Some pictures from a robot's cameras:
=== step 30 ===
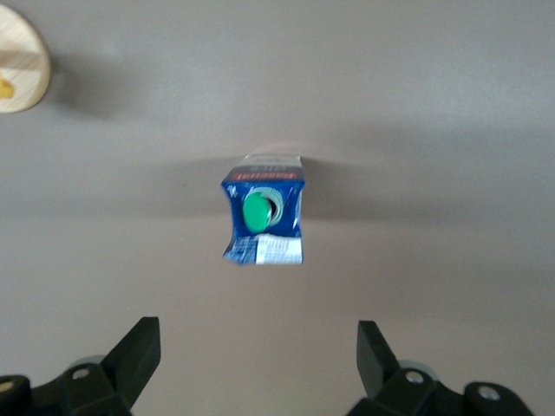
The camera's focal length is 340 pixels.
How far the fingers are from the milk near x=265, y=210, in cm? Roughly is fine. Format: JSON {"result_cm": 12}
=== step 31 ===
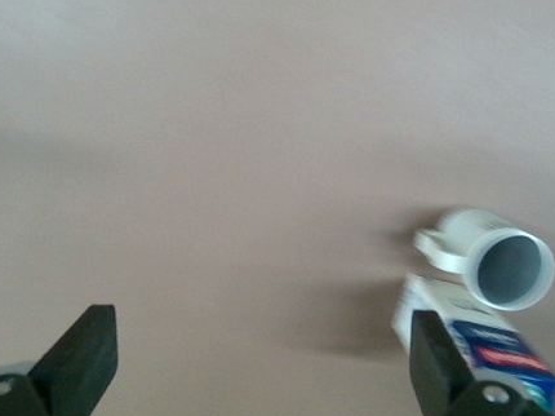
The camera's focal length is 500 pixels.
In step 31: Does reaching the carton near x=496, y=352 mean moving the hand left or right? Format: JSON {"result": "right"}
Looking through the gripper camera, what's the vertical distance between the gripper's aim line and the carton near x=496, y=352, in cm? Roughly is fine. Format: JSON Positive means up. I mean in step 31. {"up_cm": -14}
